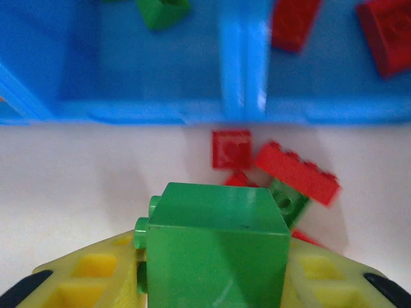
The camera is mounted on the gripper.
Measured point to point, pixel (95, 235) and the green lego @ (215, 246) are 22 cm apart.
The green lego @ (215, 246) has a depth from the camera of 7 cm.
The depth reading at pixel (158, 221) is 7 cm.
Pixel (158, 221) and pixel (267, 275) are 3 cm apart.
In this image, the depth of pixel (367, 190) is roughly 21 cm.
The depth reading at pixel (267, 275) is 6 cm.
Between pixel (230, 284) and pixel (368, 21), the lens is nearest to pixel (230, 284).
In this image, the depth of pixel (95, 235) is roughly 24 cm.
